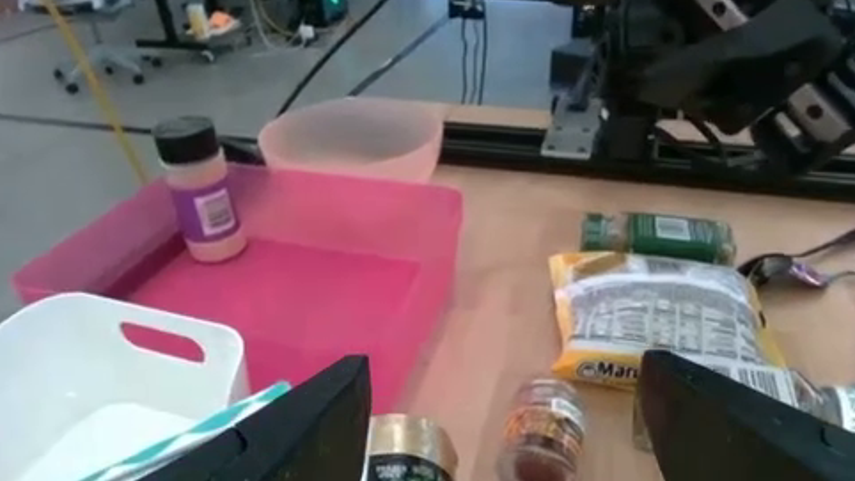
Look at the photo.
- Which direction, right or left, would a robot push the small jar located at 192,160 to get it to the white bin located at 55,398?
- Left.
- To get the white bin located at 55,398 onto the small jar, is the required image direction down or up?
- Up.
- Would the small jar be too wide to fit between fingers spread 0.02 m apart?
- Yes.
